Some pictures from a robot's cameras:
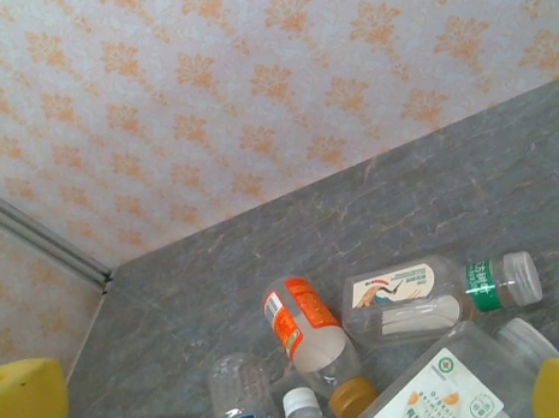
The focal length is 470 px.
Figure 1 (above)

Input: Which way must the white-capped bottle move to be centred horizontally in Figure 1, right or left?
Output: left
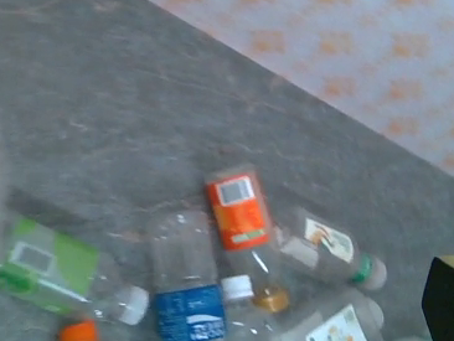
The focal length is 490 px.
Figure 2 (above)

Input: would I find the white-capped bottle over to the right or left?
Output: left
